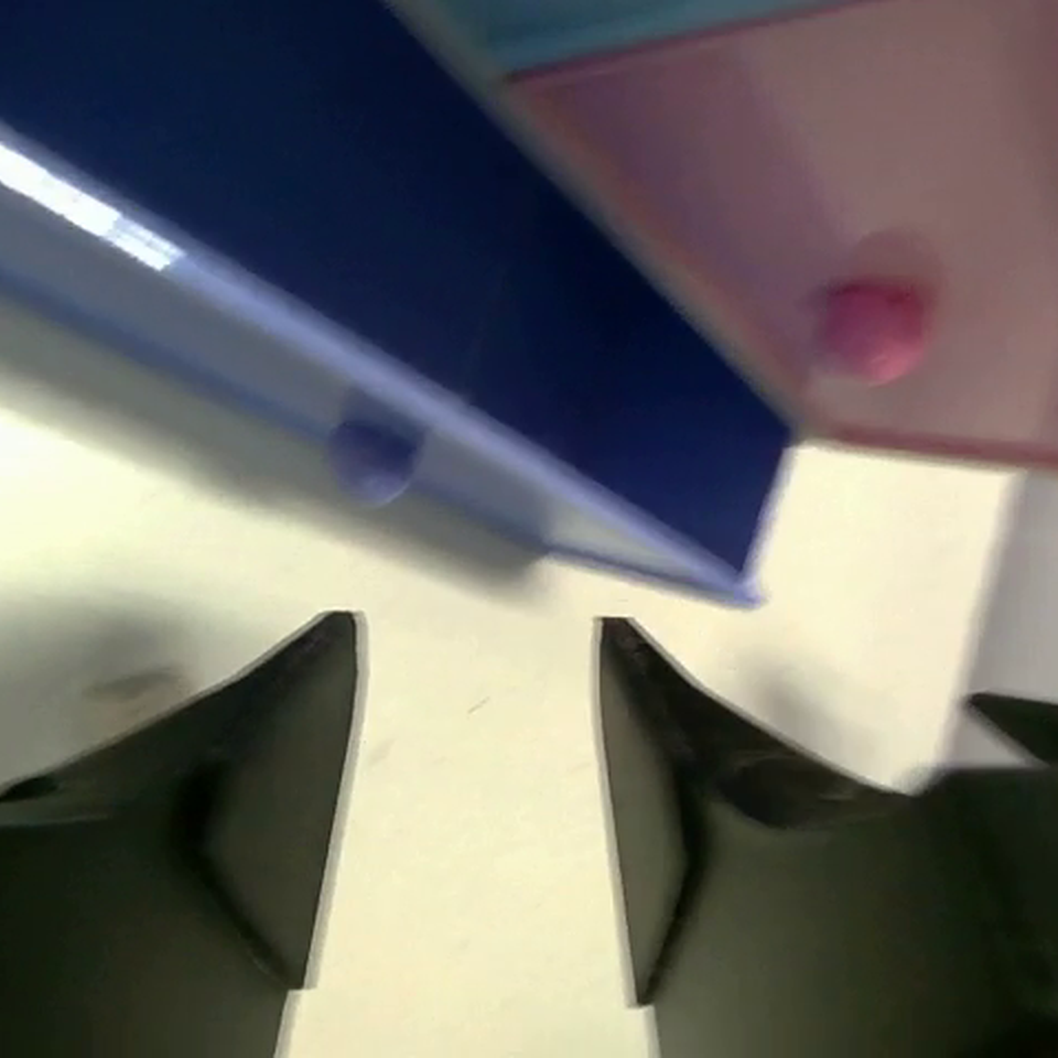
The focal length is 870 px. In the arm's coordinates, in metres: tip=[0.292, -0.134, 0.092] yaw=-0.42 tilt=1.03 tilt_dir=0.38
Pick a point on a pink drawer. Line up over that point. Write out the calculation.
Pink drawer: at (907, 153)
Going straight down, the gripper lands at: (220, 557)
Error right in the image ≈ 0.027 m
Error up in the image ≈ 0.074 m
Image right, in the arm's axes = (cos(yaw), sin(yaw)) = (cos(-0.42), sin(-0.42)) = (0.913, -0.408)
Image up, in the arm's axes = (-sin(yaw), cos(yaw)) = (0.408, 0.913)
Move = error right · image right + error up · image up = 0.027 · (0.913, -0.408) + 0.074 · (0.408, 0.913) = (0.055, 0.057) m
Target = tip + move = (0.292, -0.134) + (0.055, 0.057) = (0.347, -0.077) m
Length of the move = √(0.055² + 0.057²) = 0.079 m
Already lined up (within 0.02 m)? 0.079 ≥ 0.02, so no
